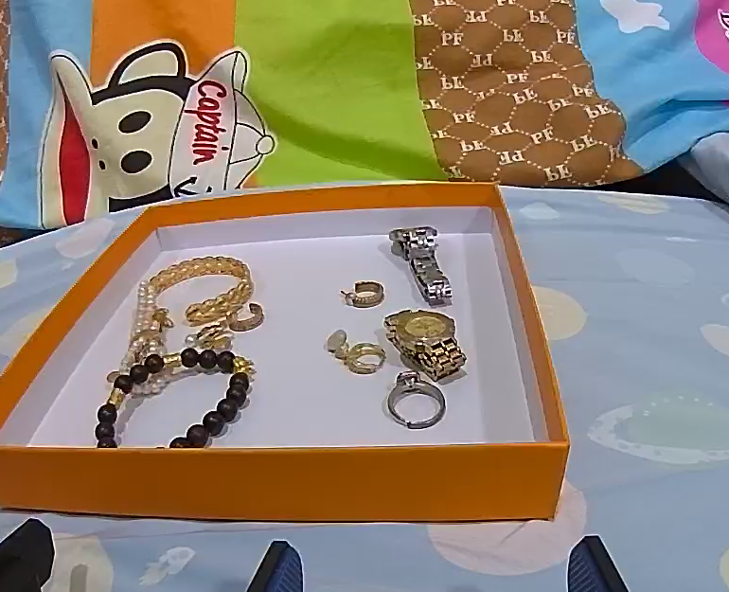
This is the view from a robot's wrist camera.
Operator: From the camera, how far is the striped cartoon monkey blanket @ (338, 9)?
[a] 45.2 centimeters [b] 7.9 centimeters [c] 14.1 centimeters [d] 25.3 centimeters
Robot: a
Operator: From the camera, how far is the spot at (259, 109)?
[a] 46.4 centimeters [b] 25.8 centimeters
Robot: a
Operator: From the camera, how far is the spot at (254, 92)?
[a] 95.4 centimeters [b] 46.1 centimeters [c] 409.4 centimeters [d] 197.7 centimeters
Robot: b
